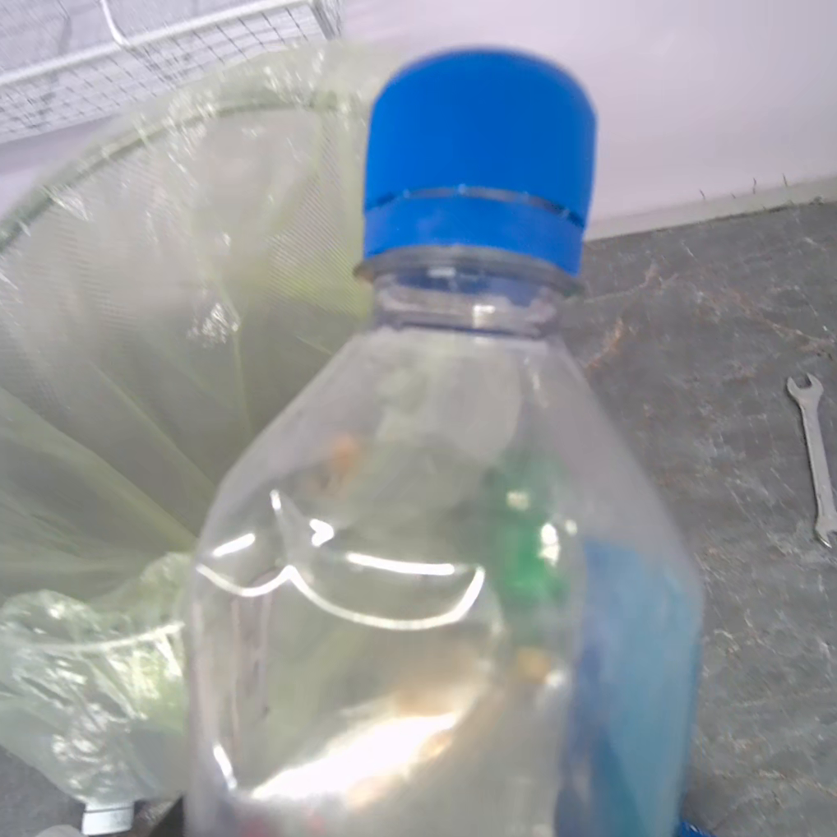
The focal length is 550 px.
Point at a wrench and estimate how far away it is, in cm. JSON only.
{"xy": [807, 395], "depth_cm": 44.4}
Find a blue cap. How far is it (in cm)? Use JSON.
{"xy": [484, 121], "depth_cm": 6.7}
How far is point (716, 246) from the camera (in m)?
0.527
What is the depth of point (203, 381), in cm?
36.3
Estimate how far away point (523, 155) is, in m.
0.068
